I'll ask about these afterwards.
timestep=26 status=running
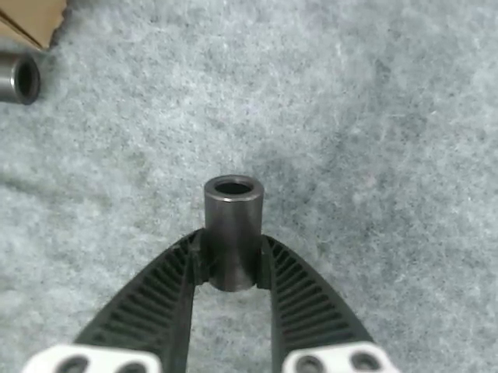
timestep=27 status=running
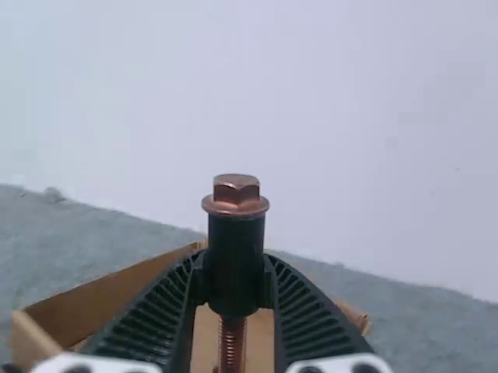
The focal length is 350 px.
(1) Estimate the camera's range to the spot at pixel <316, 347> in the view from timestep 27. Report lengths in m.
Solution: 0.080
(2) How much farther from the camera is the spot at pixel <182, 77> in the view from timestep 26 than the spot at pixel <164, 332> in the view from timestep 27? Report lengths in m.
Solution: 0.060
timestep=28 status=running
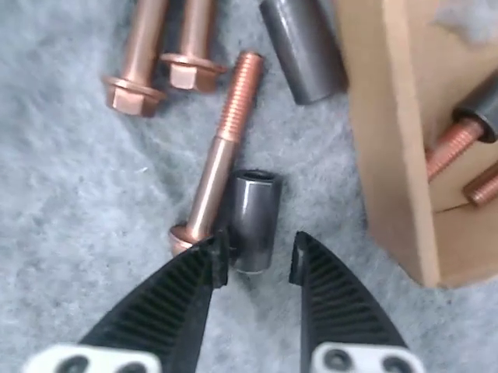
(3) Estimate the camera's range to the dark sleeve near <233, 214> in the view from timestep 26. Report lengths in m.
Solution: 0.111
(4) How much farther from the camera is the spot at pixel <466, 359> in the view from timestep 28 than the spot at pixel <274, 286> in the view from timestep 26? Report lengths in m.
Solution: 0.067
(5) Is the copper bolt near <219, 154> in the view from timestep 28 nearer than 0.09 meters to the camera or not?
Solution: Nope.
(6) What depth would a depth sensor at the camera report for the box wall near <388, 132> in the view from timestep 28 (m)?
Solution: 0.100
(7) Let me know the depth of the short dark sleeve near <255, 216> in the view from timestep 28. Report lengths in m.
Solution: 0.121
